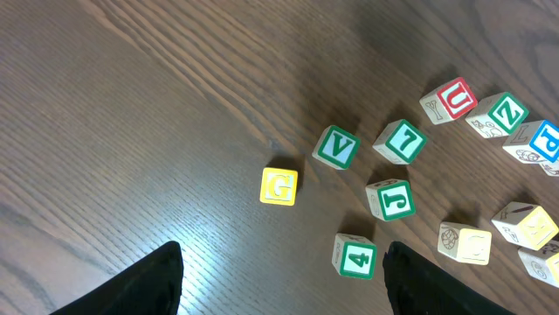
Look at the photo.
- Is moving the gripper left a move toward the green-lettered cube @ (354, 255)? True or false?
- False.
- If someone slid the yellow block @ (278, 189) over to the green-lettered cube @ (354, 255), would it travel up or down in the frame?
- Down.
